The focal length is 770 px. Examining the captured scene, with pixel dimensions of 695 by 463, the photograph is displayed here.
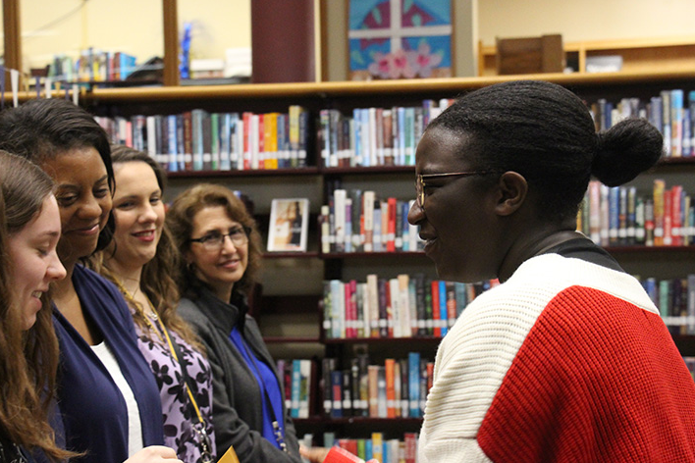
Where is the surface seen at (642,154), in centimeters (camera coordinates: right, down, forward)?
(48, -13, 124)

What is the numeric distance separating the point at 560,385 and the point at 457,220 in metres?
0.33

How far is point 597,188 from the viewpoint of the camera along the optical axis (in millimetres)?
3993

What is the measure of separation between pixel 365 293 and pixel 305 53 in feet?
4.76

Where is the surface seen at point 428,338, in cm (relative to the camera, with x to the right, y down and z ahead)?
(43, 57, 406)

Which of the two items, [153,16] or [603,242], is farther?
[153,16]

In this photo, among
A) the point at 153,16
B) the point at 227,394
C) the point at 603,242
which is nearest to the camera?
the point at 227,394

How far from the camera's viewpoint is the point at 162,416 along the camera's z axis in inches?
72.5

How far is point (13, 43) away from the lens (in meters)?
4.78

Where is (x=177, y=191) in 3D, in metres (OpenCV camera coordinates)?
(-0.99, -0.23, 4.49)

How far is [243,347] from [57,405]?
116cm

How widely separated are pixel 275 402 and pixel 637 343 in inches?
71.9

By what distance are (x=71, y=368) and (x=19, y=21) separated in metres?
3.93

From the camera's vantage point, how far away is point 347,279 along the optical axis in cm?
445

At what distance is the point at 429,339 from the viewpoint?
410 cm

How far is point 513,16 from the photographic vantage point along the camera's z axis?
26.2 feet

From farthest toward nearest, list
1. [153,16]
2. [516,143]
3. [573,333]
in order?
[153,16] → [516,143] → [573,333]

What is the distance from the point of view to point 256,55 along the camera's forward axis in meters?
4.52

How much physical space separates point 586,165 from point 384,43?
374cm

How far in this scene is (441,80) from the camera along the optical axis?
4.11 metres

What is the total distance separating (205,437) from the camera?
2087 millimetres

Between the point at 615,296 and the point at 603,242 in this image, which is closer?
the point at 615,296

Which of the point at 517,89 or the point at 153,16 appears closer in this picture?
the point at 517,89
